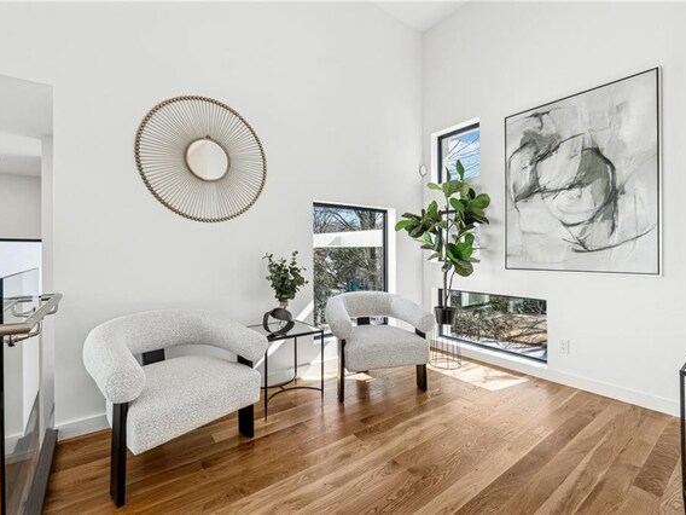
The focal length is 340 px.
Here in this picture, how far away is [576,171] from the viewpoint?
9.06ft

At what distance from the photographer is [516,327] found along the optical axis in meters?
3.37

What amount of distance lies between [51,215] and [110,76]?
1027 millimetres

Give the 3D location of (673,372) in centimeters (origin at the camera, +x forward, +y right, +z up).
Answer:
(235, 227, -79)

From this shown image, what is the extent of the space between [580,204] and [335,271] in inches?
87.5

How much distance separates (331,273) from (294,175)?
1055 millimetres

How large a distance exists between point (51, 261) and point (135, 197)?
0.63 m

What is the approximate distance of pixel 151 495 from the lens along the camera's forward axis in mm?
1625

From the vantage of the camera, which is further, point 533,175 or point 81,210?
point 533,175

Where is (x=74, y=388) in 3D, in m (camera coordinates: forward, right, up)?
(2.17, -1.69, -0.82)

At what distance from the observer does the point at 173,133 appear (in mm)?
2487

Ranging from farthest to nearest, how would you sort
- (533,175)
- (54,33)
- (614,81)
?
1. (533,175)
2. (614,81)
3. (54,33)

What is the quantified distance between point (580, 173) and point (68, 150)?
3.65 meters

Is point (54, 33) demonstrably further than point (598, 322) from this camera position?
No

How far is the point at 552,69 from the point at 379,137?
5.39ft

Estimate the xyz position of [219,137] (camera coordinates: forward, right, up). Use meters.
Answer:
(2.69, -0.97, 0.94)

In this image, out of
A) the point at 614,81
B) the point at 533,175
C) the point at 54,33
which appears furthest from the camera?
the point at 533,175

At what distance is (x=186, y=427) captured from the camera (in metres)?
1.69

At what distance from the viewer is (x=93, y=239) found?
221 cm

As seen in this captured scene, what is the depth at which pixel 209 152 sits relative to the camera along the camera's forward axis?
8.62 feet

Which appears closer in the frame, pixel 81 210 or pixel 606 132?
pixel 81 210

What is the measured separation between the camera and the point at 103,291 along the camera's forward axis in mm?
2235

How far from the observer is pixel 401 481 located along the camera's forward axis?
170cm
